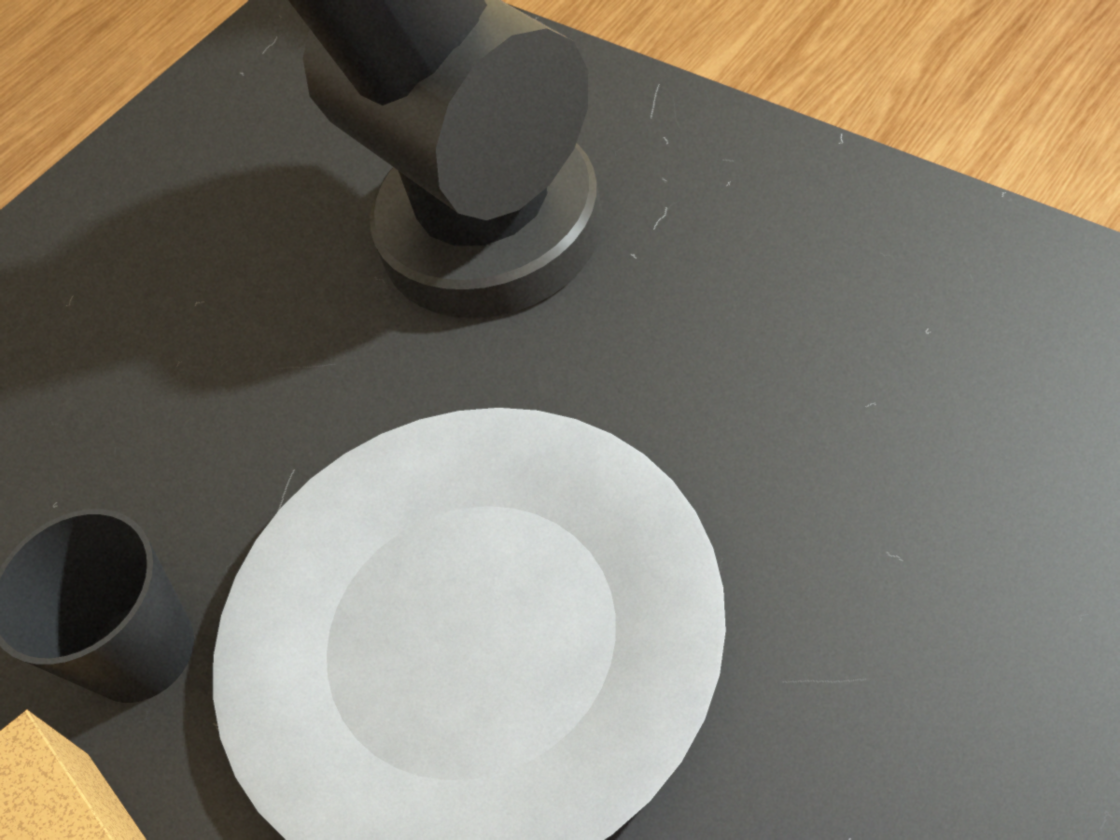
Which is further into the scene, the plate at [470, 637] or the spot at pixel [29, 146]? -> The spot at pixel [29, 146]
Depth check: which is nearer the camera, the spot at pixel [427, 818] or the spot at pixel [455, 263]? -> The spot at pixel [427, 818]
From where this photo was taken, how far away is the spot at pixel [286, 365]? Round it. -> 31 inches
